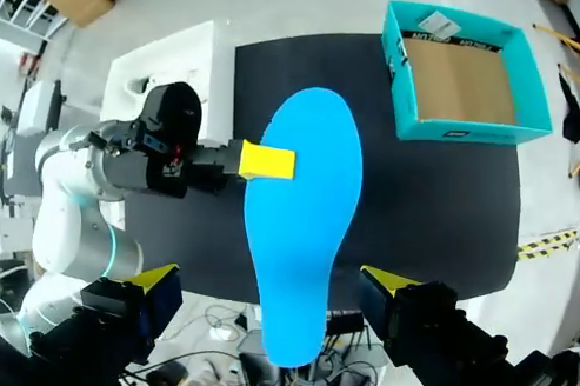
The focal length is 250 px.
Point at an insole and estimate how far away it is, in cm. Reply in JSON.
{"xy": [302, 223], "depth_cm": 18.3}
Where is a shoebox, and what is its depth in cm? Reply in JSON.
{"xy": [464, 75], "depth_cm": 46.2}
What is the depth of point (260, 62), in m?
0.618
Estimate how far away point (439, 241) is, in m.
0.483
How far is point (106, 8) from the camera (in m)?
2.003
